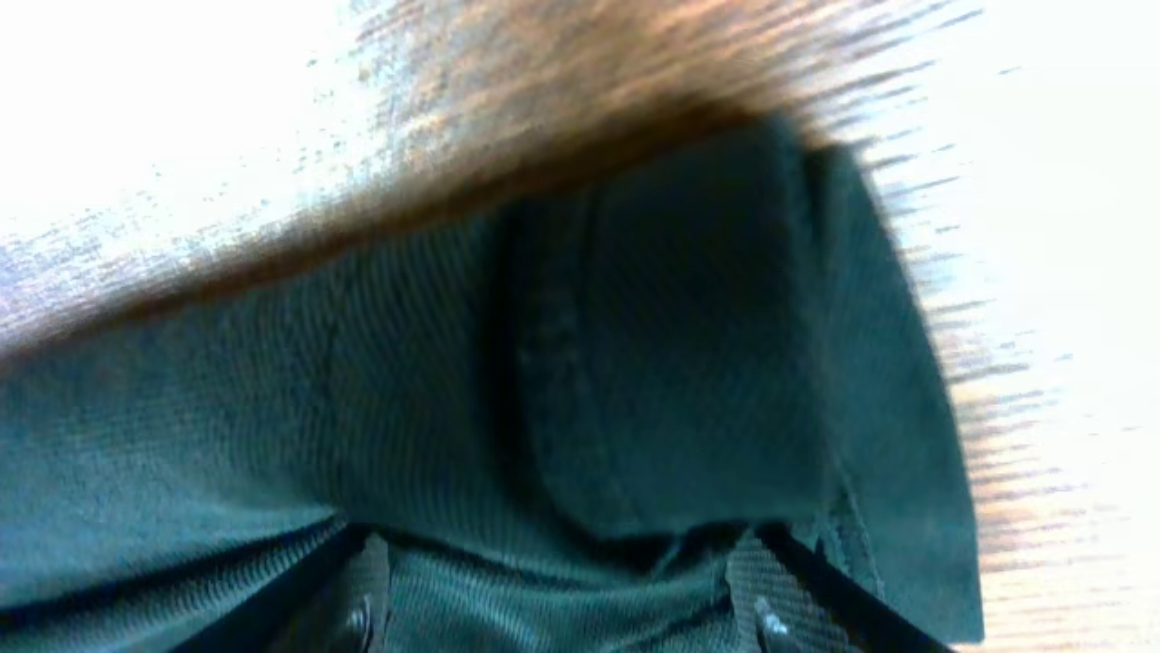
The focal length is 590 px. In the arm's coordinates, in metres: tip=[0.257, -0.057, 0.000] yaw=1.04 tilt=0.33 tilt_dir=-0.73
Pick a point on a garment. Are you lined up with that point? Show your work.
Garment: pixel (593, 378)
Spot straight below the gripper: (573, 540)
Gap right in the image ≈ 0.002 m
Gap up in the image ≈ 0.037 m
Image right, in the arm's axes = (cos(yaw), sin(yaw)) = (cos(1.04), sin(1.04)) = (0.506, 0.862)
Image up, in the arm's axes = (-sin(yaw), cos(yaw)) = (-0.862, 0.506)
Move = gap right * image right + gap up * image up = 0.002 * (0.506, 0.862) + 0.037 * (-0.862, 0.506) = (-0.031, 0.020) m
Goal = tip + move = (0.257, -0.057) + (-0.031, 0.020) = (0.226, -0.037) m
Length of the move = sqrt((-0.031)^2 + 0.020^2) = 0.037 m
Lined up (within 0.02 m)? 0.037 >= 0.02, so no
